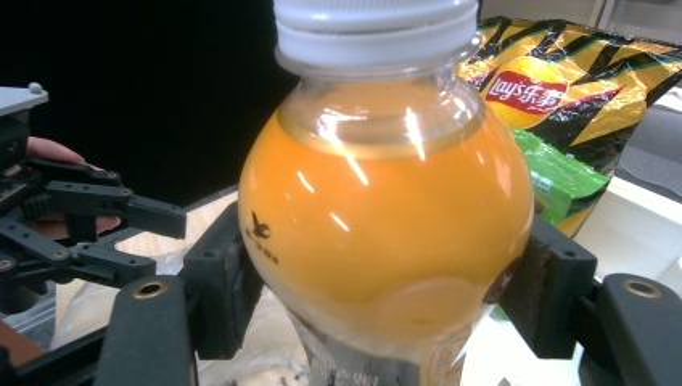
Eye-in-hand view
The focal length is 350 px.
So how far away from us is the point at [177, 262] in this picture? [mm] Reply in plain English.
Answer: Along the camera's viewing axis, the point at [177, 262] is 380 millimeters out.
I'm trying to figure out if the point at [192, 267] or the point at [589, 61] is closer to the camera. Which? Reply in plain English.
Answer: Of the point at [192, 267] and the point at [589, 61], the lower depth value goes to the point at [192, 267].
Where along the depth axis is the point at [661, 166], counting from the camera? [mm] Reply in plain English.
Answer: The depth of the point at [661, 166] is 1359 millimeters.
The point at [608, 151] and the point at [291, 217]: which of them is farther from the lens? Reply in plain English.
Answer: Of the two, the point at [608, 151] and the point at [291, 217], the farther is the point at [608, 151].
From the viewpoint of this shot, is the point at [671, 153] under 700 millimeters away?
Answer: No
